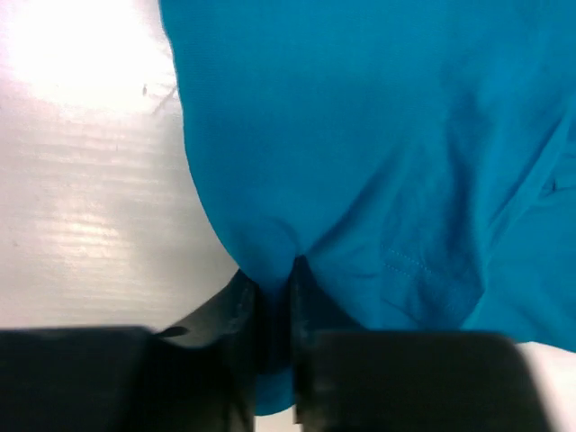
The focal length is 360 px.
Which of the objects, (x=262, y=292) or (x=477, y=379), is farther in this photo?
(x=262, y=292)

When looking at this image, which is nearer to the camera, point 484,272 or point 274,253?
point 274,253

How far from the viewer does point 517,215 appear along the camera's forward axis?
0.148 meters

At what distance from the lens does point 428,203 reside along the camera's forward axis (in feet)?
0.480

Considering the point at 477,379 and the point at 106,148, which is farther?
the point at 106,148

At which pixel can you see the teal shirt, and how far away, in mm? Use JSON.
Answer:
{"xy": [377, 135], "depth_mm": 136}

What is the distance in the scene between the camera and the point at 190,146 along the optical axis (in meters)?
0.125

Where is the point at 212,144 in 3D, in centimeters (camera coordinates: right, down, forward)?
(-2.7, -2.6, 12.3)

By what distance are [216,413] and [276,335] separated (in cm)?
5.1

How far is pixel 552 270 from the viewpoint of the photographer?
16.3cm

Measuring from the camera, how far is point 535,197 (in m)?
0.147

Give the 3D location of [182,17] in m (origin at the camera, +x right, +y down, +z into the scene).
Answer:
(-0.034, -0.064, 0.112)

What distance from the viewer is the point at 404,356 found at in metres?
0.032

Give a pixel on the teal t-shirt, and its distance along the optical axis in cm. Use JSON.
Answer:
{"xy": [377, 153], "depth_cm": 13.8}

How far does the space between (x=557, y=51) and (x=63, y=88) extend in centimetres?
18.5

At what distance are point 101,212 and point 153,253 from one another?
2.5 cm

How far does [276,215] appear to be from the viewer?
0.130 metres

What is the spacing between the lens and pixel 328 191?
136 mm

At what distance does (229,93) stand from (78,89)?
2.14 inches
